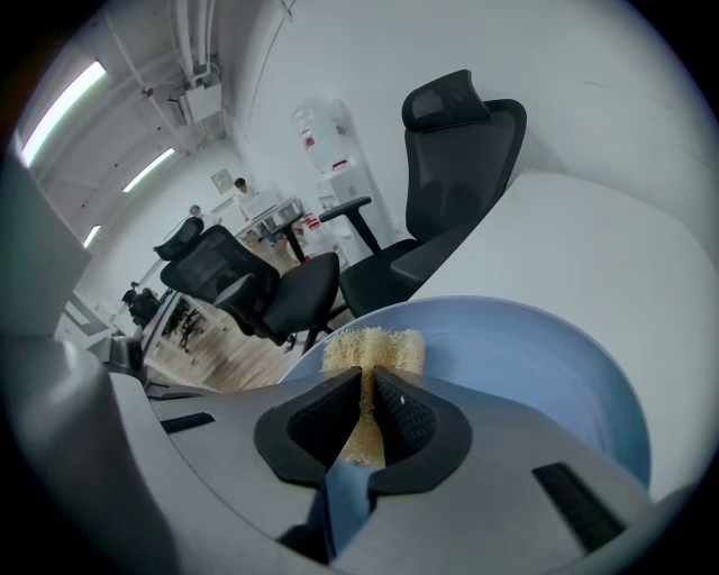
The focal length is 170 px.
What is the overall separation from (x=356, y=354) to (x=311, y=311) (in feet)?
2.098

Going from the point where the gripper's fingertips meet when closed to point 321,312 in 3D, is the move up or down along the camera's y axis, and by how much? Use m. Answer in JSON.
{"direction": "down", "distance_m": 0.064}

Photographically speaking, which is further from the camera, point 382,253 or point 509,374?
point 382,253

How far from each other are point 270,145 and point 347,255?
1976 millimetres

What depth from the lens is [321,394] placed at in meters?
0.071

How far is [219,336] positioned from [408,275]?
8.050ft

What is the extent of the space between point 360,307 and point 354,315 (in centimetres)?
5.0

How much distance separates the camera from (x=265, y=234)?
315.8 cm

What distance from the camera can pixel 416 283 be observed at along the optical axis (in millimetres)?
237

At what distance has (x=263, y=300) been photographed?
3.005 ft

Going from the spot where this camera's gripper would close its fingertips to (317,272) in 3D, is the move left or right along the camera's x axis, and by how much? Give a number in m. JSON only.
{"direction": "left", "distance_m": 0.268}

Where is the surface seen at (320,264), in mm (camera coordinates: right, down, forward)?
(-268, -123, 946)

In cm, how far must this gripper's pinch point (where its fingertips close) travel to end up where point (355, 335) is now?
2.3

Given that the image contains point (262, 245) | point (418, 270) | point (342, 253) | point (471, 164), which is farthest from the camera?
point (262, 245)

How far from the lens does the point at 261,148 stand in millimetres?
1917

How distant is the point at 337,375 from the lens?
9.6 cm

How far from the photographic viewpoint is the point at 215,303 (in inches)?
19.43

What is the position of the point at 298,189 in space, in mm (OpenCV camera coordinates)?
(-912, -1271, 1967)

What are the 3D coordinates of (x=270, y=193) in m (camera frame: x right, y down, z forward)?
(-1.452, -1.375, 2.149)

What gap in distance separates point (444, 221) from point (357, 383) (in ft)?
2.227

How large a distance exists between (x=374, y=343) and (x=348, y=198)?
106.0 cm

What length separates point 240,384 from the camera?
110.1 cm

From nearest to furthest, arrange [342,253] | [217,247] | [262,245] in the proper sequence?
[217,247] < [342,253] < [262,245]

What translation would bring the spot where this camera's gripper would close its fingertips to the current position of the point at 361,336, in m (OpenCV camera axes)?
(0.002, -0.016, 0.015)

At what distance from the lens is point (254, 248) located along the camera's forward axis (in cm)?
345.5

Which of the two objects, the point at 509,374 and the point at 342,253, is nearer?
the point at 509,374

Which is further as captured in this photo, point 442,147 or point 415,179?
point 415,179
